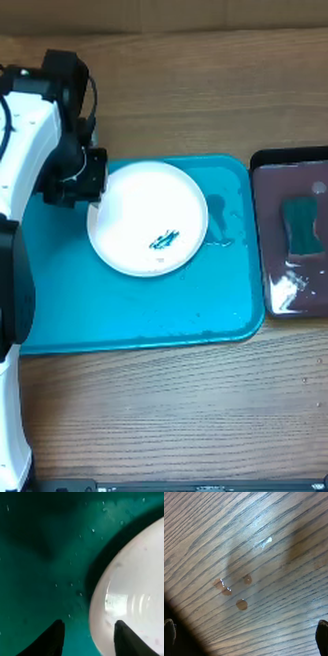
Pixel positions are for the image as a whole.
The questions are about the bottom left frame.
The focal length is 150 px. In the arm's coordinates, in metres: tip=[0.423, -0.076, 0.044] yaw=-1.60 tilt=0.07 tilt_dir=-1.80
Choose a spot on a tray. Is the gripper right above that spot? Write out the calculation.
Tray: at (11, 560)
Going straight down, the gripper lands at: (85, 588)
Offset right in the image ≈ -0.060 m
Offset up in the image ≈ 0.029 m
Image right, in the arm's axes = (cos(yaw), sin(yaw)) = (cos(-1.60), sin(-1.60)) = (-0.029, -1.000)
Image up, in the arm's axes = (-sin(yaw), cos(yaw)) = (1.000, -0.029)
Move = offset right × image right + offset up × image up = -0.060 × (-0.029, -1.000) + 0.029 × (1.000, -0.029) = (0.031, 0.059) m
Target = tip + move = (0.423, -0.076) + (0.031, 0.059) = (0.454, -0.017) m
Distance to move = √(0.031² + 0.059²) = 0.067 m
Lined up (within 0.02 m)? 0.067 ≥ 0.02, so no
